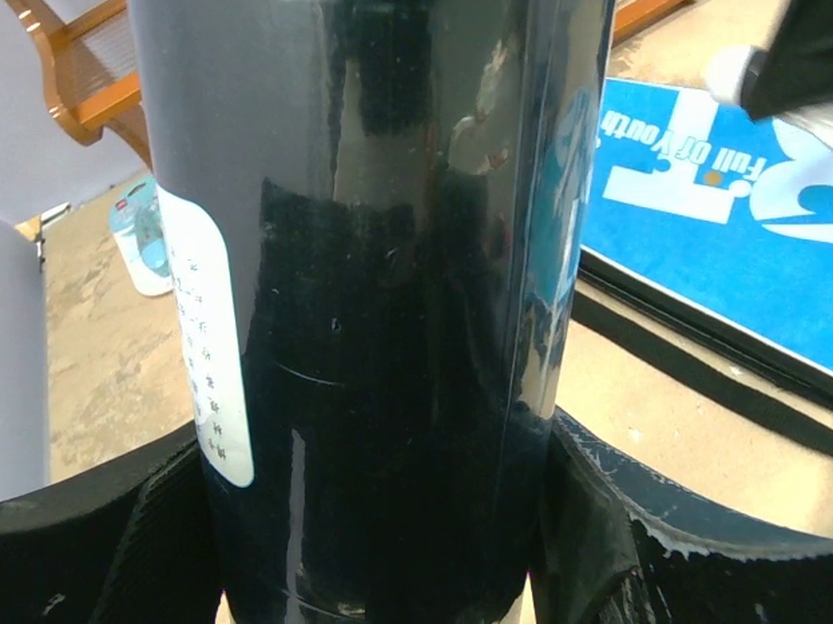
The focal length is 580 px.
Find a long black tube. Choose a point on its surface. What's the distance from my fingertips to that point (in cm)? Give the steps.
Where the fingertips would meet: at (396, 406), depth ≈ 14.8 cm
Long black tube: at (369, 108), depth ≈ 6.1 cm
Ahead = object depth − fingertip depth = 6.1 − 14.8 = -8.7 cm
Right of the fingertips ≈ 0.2 cm
Down from the fingertips ≈ -4.6 cm
Straight-line distance = √(ahead² + right² + down²) = √((-8.7)² + 0.2² + (-4.6)²) = 9.8 cm
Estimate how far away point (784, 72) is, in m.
0.229
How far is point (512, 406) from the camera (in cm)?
8.4
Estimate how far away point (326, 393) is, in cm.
7.5
